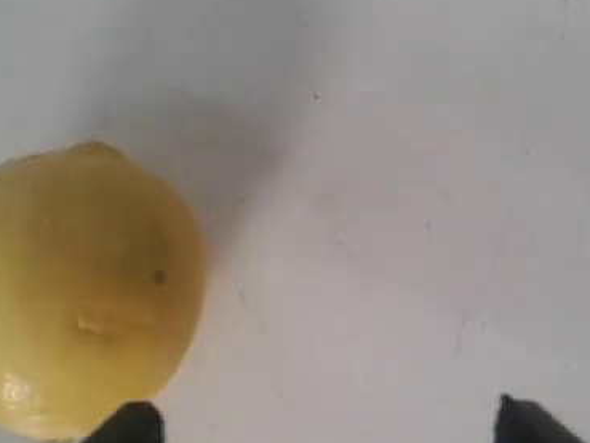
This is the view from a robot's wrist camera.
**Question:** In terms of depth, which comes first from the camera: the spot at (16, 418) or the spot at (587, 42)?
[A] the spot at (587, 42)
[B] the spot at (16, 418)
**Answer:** B

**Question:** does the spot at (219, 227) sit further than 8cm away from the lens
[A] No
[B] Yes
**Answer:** B

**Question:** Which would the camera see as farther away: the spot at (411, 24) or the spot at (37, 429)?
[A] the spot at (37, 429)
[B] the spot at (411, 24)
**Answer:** B

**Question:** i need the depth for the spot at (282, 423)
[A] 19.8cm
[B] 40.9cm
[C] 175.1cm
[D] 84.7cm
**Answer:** A

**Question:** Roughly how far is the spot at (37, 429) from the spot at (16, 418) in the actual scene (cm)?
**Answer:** 0.5cm

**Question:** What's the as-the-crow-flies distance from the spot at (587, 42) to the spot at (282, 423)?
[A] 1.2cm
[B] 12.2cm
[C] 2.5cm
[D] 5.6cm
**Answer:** B

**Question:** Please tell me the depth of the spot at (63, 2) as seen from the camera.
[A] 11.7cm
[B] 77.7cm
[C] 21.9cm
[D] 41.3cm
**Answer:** C

